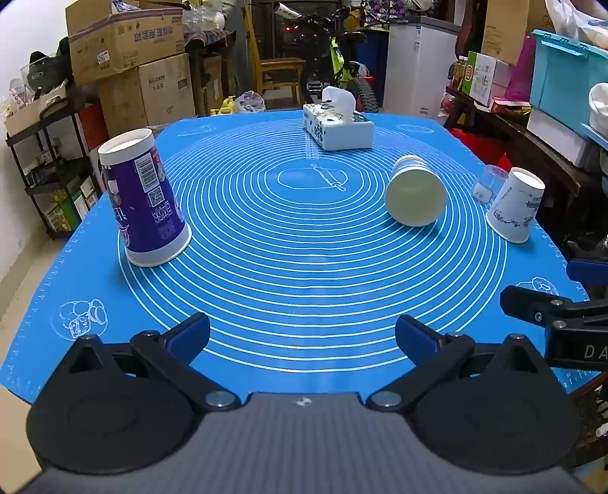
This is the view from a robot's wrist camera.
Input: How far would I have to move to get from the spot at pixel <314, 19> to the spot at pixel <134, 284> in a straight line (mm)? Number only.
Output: 1564
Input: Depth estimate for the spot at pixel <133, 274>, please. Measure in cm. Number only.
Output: 25.6
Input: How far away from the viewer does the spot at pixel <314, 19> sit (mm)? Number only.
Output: 1154
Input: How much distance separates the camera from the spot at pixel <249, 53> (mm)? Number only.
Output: 1777
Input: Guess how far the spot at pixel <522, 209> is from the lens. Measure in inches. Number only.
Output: 10.4
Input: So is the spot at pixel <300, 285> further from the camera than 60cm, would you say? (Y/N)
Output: N.
